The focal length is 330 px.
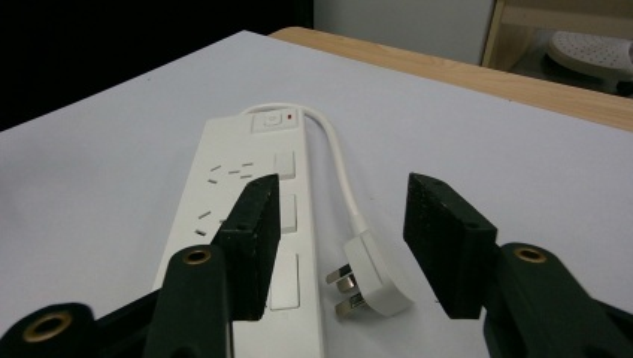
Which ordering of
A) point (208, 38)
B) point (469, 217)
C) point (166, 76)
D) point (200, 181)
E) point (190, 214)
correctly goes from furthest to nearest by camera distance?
point (208, 38), point (166, 76), point (200, 181), point (190, 214), point (469, 217)

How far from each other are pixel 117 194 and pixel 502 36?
1.468 meters

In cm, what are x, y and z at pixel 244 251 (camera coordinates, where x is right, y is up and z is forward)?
(-1.6, -1.6, 7.3)

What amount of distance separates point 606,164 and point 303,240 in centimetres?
22.0

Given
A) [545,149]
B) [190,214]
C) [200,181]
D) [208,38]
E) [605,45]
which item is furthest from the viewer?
[605,45]

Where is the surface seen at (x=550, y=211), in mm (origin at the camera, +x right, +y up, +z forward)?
(147, -20, 202)

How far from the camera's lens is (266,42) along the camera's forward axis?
0.468 m

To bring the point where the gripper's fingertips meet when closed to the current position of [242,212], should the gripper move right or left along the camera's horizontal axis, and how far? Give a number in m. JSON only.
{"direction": "left", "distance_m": 0.027}

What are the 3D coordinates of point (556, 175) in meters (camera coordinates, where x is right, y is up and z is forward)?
(0.166, 0.002, 0.222)

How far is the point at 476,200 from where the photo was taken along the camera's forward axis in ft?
0.702

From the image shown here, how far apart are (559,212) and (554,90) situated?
0.664 feet

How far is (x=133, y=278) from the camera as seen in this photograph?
7.83 inches

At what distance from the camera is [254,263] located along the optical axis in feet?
0.241

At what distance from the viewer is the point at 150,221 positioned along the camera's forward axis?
233mm

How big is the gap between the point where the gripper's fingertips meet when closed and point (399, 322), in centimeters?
8.9

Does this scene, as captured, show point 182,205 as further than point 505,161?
No

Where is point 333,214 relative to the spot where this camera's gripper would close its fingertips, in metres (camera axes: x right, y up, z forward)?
(0.003, -0.017, 0.107)

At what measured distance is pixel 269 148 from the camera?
24.0 centimetres

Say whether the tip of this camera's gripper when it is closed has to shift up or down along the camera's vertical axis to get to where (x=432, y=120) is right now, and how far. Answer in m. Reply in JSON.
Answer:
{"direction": "up", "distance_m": 0.058}

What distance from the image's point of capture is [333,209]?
22.2cm

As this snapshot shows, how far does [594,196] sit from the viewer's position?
20.6 cm

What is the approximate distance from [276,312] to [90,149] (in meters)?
0.273

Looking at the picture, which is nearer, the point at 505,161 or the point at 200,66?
the point at 505,161

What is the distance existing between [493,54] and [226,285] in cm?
150.8

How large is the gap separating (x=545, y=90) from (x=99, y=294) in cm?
43.0

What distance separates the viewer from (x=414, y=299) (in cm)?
16.1

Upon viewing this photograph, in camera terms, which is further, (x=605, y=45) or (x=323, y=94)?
(x=605, y=45)
